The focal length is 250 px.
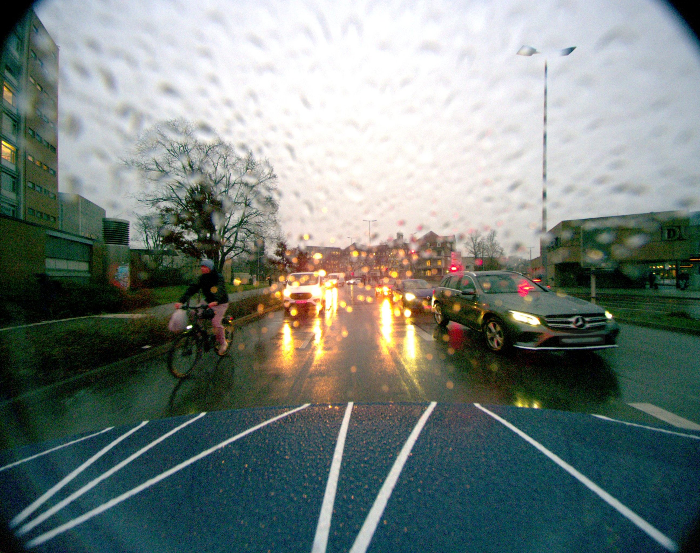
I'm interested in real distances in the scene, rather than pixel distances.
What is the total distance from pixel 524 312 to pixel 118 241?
1607 cm

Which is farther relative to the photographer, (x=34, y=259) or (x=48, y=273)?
(x=48, y=273)

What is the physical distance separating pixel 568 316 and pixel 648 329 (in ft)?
16.7

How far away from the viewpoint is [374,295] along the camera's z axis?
21.8 meters

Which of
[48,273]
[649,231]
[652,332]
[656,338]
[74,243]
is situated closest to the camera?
[656,338]

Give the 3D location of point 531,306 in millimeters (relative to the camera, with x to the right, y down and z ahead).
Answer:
(3466, 524, 4742)

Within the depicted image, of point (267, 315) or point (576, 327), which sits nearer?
point (576, 327)

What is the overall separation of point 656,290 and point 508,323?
1363 inches

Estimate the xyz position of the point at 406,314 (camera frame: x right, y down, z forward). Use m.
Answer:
(2.43, 1.54, 10.85)

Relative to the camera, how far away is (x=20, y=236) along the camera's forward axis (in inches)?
582

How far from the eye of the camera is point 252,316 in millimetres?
10644

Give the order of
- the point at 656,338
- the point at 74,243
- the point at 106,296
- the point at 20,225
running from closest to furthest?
1. the point at 656,338
2. the point at 106,296
3. the point at 20,225
4. the point at 74,243

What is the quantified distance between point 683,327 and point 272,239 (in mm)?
33132

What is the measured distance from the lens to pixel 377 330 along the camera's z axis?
7.89 m

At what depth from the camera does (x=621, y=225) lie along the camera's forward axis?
2520cm

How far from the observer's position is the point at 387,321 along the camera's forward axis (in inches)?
368

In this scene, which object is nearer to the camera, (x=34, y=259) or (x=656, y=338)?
(x=656, y=338)

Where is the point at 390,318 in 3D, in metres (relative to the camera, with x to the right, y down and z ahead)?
(1.60, 1.59, 9.95)

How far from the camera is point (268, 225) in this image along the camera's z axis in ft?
98.0

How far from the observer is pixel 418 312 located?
35.3 ft

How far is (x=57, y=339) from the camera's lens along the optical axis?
16.7 feet

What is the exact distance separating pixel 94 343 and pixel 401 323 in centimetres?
787

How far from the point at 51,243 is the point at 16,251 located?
11.2ft
